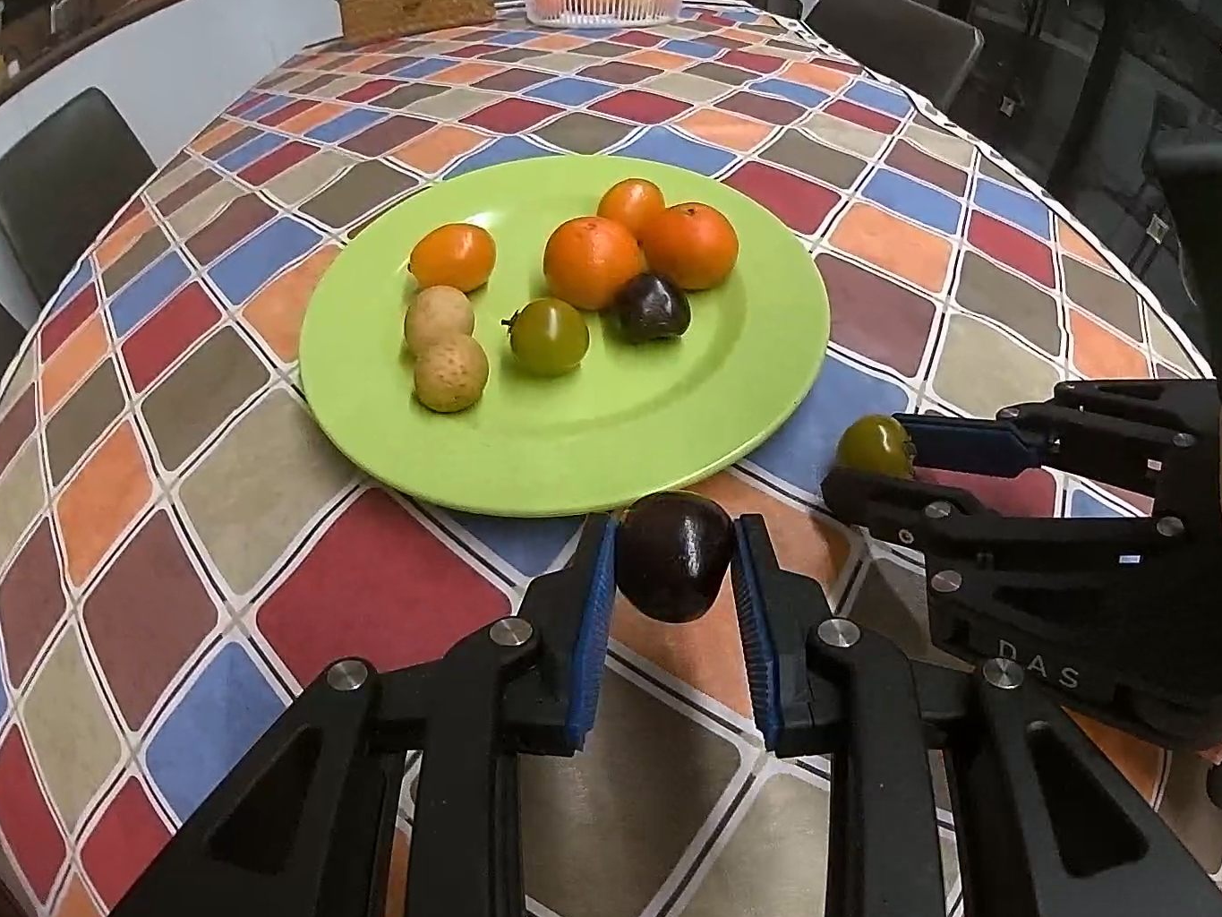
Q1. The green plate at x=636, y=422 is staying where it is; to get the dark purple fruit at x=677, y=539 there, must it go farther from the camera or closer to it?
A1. farther

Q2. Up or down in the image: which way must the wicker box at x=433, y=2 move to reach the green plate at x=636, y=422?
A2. down

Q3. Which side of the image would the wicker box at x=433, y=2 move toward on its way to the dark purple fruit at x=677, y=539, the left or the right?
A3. right

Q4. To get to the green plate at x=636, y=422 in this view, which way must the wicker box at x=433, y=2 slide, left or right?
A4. right

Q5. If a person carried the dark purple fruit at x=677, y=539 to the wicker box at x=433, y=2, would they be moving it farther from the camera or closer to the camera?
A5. farther

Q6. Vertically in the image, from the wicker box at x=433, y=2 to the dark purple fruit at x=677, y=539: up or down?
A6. down

